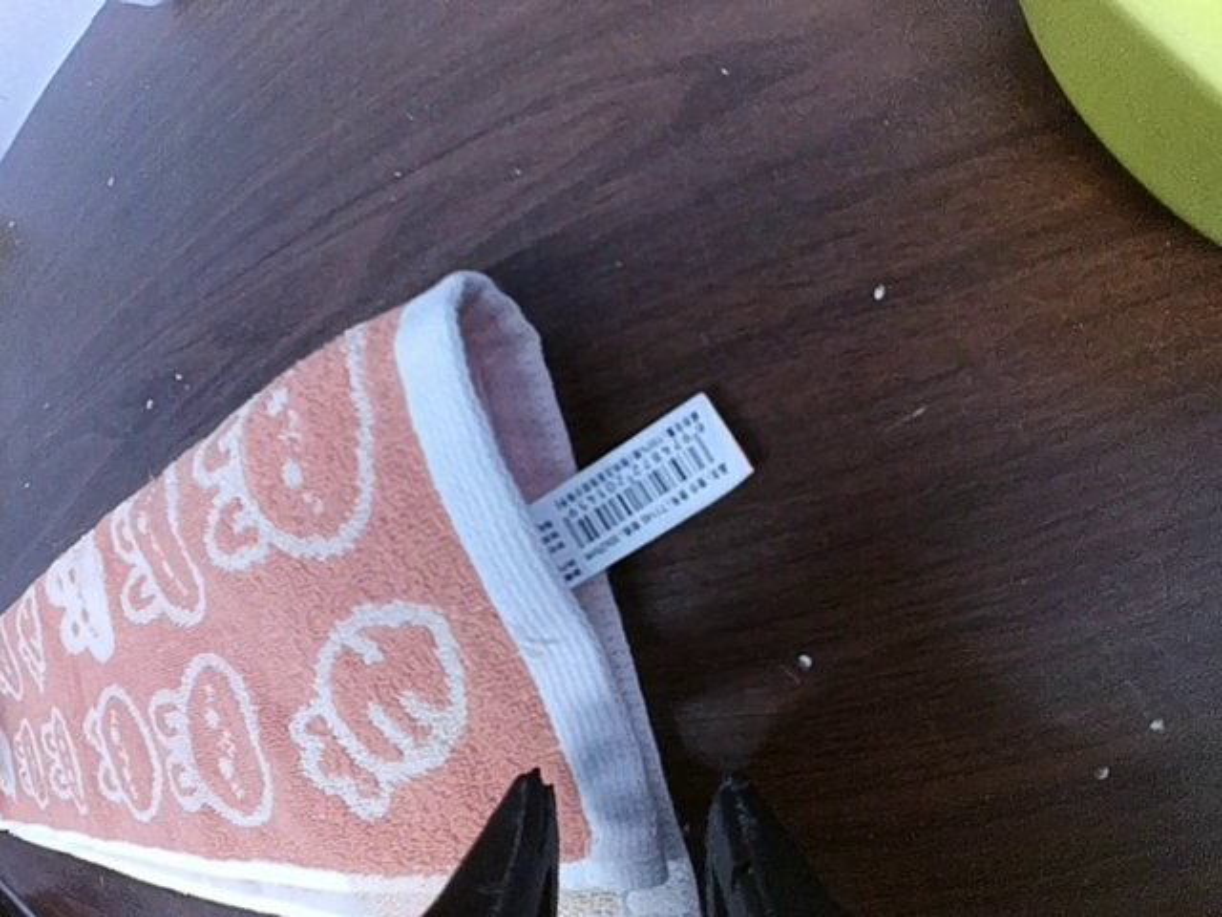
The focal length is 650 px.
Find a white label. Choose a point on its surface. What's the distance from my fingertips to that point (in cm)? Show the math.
Where the fingertips would meet: at (631, 801), depth ≈ 9.2 cm
White label: at (684, 459), depth ≈ 10.4 cm
Ahead = object depth - fingertip depth = 10.4 - 9.2 = 1.2 cm
Right of the fingertips ≈ 0.9 cm
Down from the fingertips ≈ -5.4 cm
Straight-line distance = sqrt(ahead^2 + right^2 + down^2) = sqrt(1.2^2 + 0.9^2 + (-5.4)^2) = 5.6 cm
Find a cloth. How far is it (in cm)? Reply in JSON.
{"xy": [281, 682], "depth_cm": 12.8}
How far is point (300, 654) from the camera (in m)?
0.124
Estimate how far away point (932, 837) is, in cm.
8.4
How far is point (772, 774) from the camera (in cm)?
9.6
